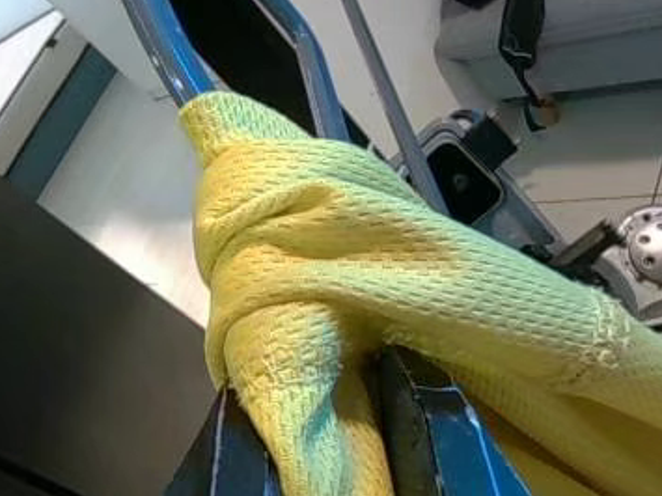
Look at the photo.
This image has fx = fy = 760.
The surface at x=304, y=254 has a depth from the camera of 0.09 m.
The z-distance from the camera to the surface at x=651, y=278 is 0.45 m.
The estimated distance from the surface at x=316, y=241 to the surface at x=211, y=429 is 0.03 m.
